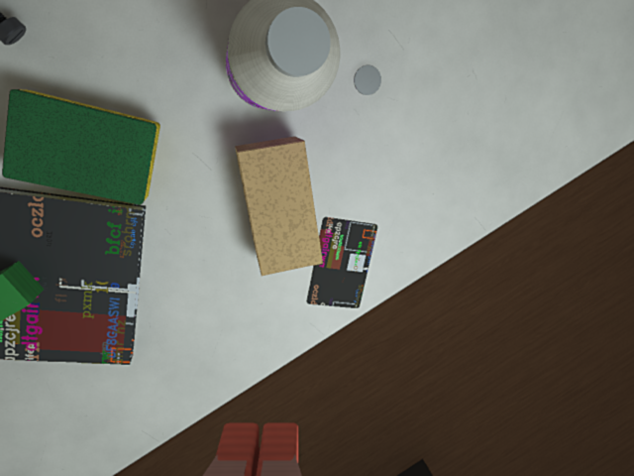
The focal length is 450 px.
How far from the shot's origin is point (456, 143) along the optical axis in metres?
0.408

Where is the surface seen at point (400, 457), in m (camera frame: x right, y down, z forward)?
(0.304, 0.797, 1.618)

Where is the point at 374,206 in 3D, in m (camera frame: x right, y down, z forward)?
(0.053, -0.029, 0.409)

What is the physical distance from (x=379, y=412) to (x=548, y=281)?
28.88 inches

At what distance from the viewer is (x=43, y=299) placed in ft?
1.165

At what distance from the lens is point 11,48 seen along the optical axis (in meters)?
0.317

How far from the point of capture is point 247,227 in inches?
15.35

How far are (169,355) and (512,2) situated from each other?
1.424 ft

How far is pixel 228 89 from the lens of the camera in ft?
1.164

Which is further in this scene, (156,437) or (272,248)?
(156,437)

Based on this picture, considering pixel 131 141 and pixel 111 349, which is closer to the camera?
pixel 131 141

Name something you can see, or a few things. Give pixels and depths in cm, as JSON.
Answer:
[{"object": "card", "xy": [342, 263], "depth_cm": 41.7}, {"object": "sponge", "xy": [78, 147], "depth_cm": 31.9}, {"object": "coin", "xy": [368, 79], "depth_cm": 37.3}, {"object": "book", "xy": [72, 277], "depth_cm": 35.5}, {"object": "cube", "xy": [17, 290], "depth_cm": 32.2}, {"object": "bottle", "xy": [286, 51], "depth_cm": 21.0}]

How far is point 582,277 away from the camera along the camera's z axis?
155.5 cm

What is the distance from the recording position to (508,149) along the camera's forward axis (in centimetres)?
42.0

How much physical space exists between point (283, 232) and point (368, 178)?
0.101 m

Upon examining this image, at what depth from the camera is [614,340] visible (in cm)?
167.1

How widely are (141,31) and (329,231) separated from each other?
0.218m

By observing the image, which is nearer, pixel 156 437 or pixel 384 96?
pixel 384 96
